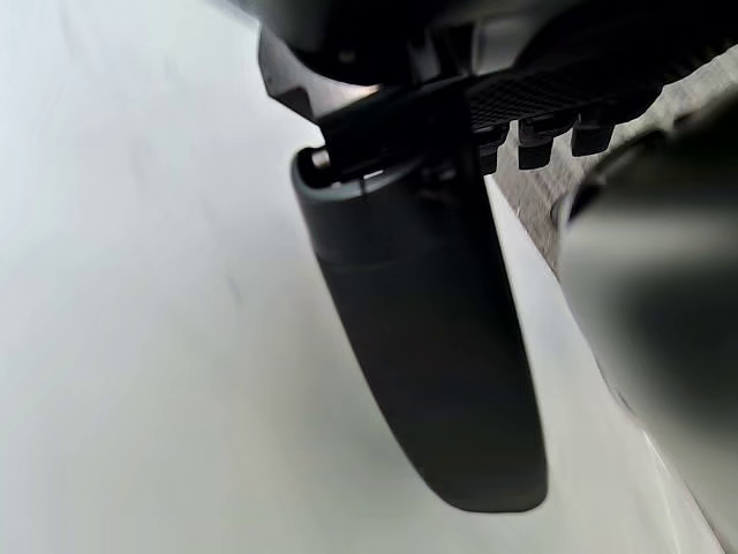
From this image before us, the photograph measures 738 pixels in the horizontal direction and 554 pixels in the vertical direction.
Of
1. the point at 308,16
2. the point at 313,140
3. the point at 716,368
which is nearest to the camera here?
the point at 308,16

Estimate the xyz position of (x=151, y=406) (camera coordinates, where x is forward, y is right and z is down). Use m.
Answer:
(0.104, -0.068, 0.038)

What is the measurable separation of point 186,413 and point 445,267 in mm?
104

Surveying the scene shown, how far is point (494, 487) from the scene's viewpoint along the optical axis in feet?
0.214

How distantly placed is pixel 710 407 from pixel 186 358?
13.8 cm

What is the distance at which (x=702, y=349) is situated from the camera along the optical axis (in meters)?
0.062

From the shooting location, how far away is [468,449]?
6.1 cm

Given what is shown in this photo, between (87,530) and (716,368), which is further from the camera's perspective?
(87,530)

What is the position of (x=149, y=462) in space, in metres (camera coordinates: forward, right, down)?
(0.098, -0.065, 0.052)

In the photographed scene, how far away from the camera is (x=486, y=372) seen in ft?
0.171

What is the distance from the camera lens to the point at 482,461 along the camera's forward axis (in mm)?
62

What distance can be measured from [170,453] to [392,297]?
0.315 ft

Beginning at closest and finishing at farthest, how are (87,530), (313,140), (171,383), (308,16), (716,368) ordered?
(308,16) < (716,368) < (87,530) < (171,383) < (313,140)

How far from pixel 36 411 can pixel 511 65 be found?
0.420ft

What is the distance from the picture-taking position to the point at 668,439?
0.076 m

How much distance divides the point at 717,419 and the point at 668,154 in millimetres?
74

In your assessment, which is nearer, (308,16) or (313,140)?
(308,16)

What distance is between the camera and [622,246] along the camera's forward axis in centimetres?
9.1

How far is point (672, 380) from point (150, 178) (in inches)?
6.80

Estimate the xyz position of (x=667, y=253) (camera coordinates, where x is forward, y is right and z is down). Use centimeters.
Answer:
(8.7, 7.3, -0.7)

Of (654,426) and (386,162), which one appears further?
(654,426)

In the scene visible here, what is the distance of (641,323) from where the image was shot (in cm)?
7.4

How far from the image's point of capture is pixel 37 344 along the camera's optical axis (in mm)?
91
